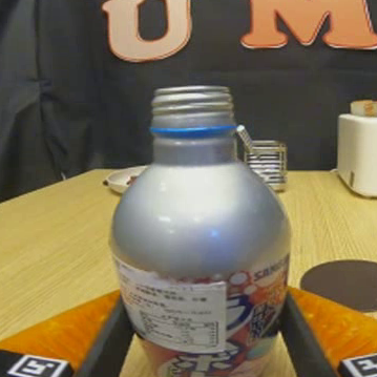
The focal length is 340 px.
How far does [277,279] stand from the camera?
0.111m

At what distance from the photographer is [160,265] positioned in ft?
0.330

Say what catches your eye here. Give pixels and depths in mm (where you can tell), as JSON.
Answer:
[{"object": "wire rack", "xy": [266, 162]}, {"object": "dark round coaster", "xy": [355, 283], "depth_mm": 240}, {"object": "small dish", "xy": [124, 180]}, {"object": "wooden table", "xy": [20, 257], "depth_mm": 337}]

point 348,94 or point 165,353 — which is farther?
point 348,94

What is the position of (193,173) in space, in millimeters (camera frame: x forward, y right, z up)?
(106, 2, 6)

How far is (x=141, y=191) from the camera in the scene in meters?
0.111

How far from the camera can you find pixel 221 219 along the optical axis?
0.100 metres

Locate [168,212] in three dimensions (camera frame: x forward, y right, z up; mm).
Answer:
(102, -6, -8)

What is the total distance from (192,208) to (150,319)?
5.0 cm

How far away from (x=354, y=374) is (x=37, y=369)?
8.2cm

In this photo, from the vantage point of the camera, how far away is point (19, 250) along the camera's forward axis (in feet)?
1.173

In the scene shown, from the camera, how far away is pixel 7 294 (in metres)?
0.257

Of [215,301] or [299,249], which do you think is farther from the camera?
[299,249]

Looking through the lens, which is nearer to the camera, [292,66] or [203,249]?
[203,249]

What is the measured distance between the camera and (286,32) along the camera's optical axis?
0.638 meters

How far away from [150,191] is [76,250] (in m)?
0.282

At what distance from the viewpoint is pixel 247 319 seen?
0.109 metres

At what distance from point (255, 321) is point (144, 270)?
1.77 inches
